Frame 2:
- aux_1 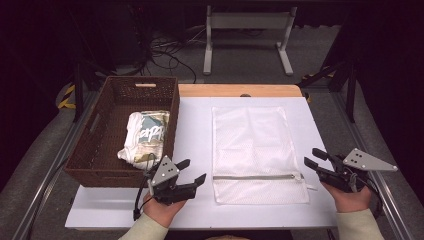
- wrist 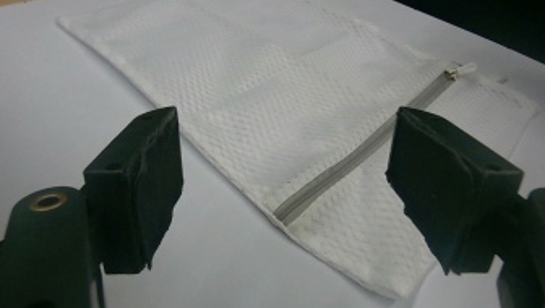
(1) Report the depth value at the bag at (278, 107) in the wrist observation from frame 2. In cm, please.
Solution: 29.1 cm.
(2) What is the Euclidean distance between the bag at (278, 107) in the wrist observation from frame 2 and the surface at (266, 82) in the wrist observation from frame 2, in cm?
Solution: 3.6 cm.
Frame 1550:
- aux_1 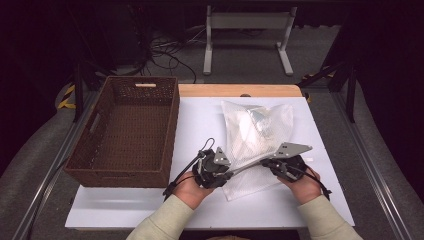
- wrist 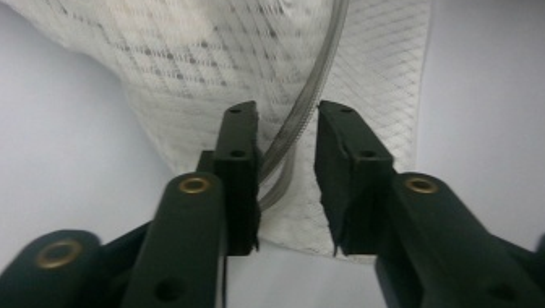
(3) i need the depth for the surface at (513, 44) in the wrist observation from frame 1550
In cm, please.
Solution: 19.7 cm.
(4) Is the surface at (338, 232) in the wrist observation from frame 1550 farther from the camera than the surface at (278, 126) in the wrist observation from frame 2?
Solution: No.
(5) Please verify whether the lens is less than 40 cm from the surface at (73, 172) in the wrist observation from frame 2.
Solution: Yes.
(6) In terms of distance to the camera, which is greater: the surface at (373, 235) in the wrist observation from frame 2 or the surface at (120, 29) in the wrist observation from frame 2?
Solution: The surface at (120, 29) in the wrist observation from frame 2.
